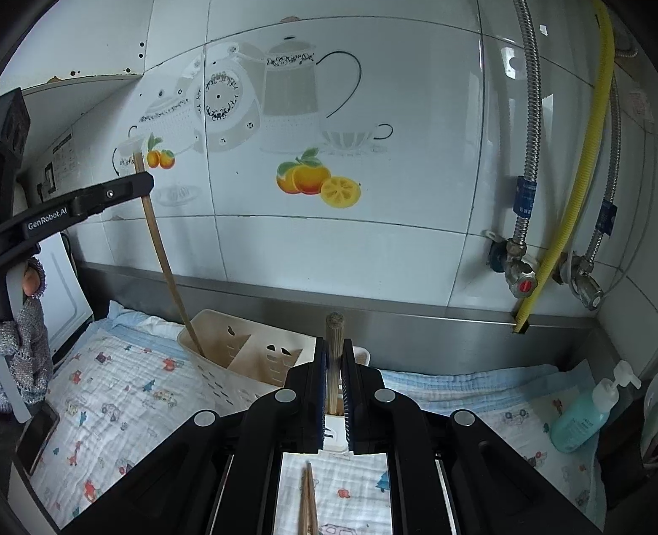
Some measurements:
Q: does the camera sit more than 900 mm from the spot at [262, 267]
(1) No (2) Yes
A: 1
Q: Which is closer to where the photo was taken from, the spot at [528, 338] or the spot at [428, 135]?
(1) the spot at [528, 338] (2) the spot at [428, 135]
A: 2
Q: How far is the spot at [446, 356] from where the picture was taken?
(1) 152 mm (2) 228 mm (3) 341 mm (4) 102 mm
A: 3
Q: From where this photo was taken, how far away is the spot at [498, 183]?
(1) 242 mm (2) 1001 mm (3) 492 mm (4) 119 mm
A: 1
Q: How far off is the spot at [216, 174] from whoever took this picture?
(1) 709 mm (2) 465 mm (3) 1079 mm (4) 305 mm
A: 4
